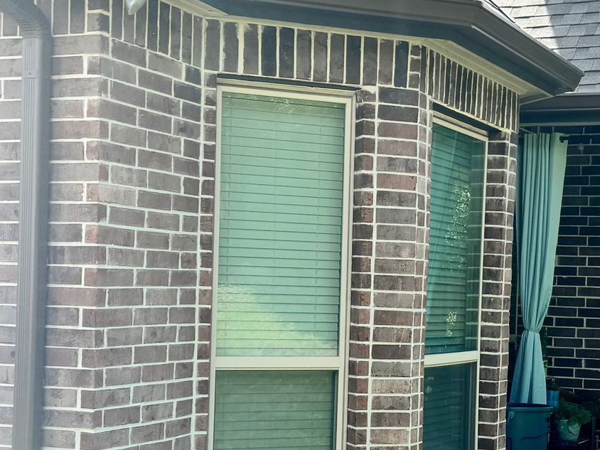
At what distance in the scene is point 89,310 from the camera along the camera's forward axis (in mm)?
4525

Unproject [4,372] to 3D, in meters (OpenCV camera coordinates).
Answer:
(-1.28, 0.65, 4.74)

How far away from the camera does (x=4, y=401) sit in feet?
15.5

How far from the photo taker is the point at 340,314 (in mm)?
5474

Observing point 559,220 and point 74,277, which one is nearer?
point 74,277

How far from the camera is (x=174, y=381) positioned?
4.98 meters

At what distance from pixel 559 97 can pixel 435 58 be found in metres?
2.32

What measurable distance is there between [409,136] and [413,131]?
1.7 inches

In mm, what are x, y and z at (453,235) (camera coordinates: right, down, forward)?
(931, 63, 6342)

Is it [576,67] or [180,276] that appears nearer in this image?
[180,276]

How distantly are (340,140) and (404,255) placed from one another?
680mm

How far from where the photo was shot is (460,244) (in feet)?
21.1

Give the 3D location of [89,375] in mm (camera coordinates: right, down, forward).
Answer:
(-873, 630, 4505)

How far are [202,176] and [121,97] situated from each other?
67 centimetres

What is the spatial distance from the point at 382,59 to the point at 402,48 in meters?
0.13

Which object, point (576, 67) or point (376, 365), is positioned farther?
point (576, 67)

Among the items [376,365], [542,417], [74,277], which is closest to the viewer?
[74,277]

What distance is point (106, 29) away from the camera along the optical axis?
459 centimetres

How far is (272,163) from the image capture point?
17.7 ft

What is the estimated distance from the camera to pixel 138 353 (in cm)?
476

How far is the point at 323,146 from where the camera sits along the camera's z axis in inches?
216

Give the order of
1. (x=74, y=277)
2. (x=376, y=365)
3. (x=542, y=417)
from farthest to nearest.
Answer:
1. (x=542, y=417)
2. (x=376, y=365)
3. (x=74, y=277)

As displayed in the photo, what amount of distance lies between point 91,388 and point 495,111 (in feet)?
10.8
